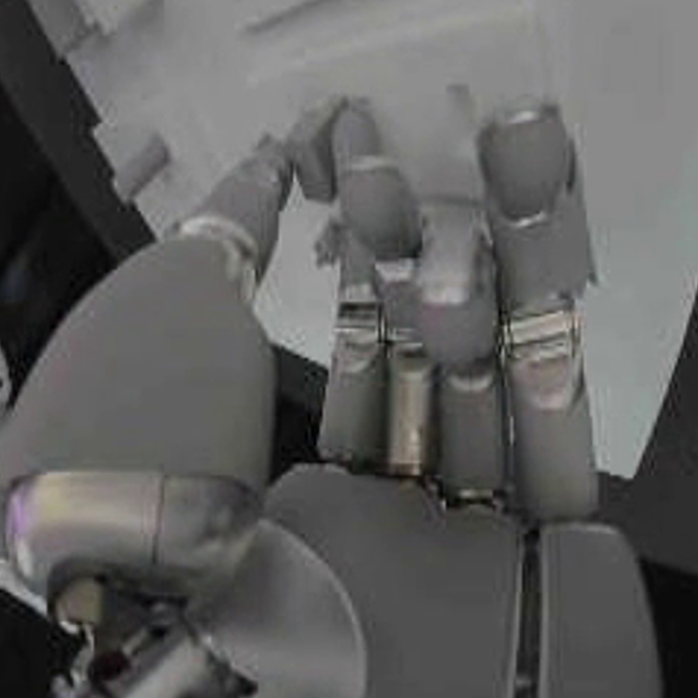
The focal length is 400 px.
- farther object (point (x=177, y=177) | point (x=230, y=42)): Point (x=177, y=177).
- point (x=95, y=162) z-depth: 14.2 in.
- straight-line distance point (x=95, y=162) to point (x=614, y=206): 18.2 in.
- closer to camera (point (x=614, y=206) vs point (x=104, y=68)): Point (x=614, y=206).
- point (x=661, y=212) z distance from camera: 3.9 in.
- range point (x=177, y=177) to point (x=629, y=335): 10.1 in.
- camera-to-point (x=629, y=335) distance: 5.5 in.
- point (x=104, y=68) ↔ point (x=661, y=212) distance: 12.3 in.
